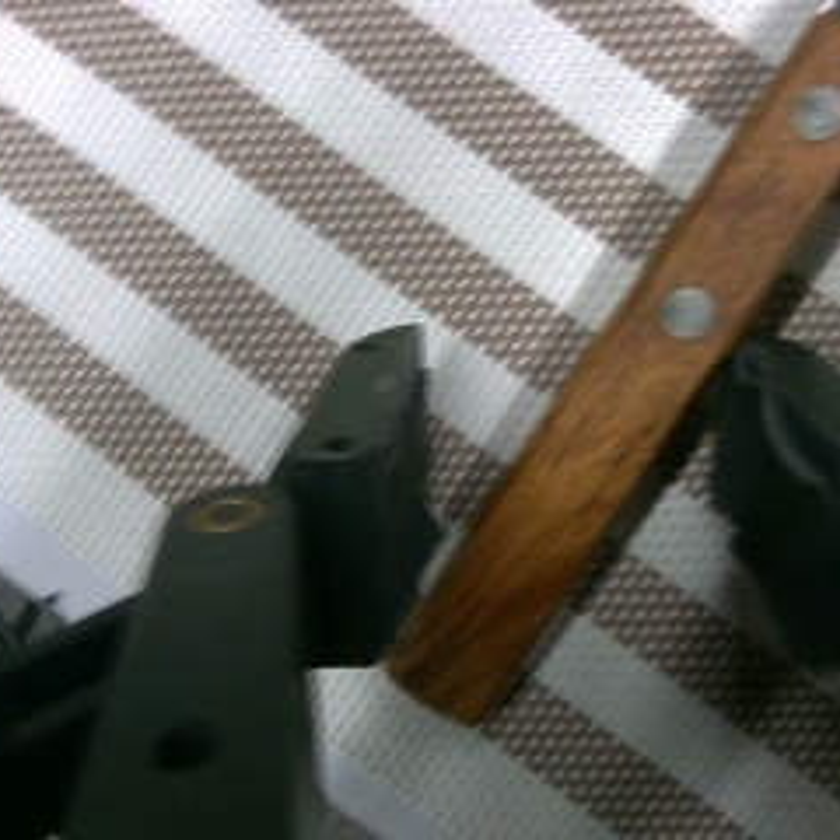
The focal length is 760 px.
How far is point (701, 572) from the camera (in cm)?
10.8
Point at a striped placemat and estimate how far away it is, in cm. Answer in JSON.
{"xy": [96, 225], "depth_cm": 11.2}
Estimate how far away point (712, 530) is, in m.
0.108
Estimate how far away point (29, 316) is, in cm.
11.2
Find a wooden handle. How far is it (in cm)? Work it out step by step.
Position in the image: (656, 351)
Endpoints: (599, 336), (693, 397)
Span in the image = sqrt((693 - 599)^2 + (397 - 336)^2) = 112 px
Actual span ≈ 1.4 cm
Distance = focal length * actual span / span in the image = 760 * 1.4 / 112 = 9.5 cm
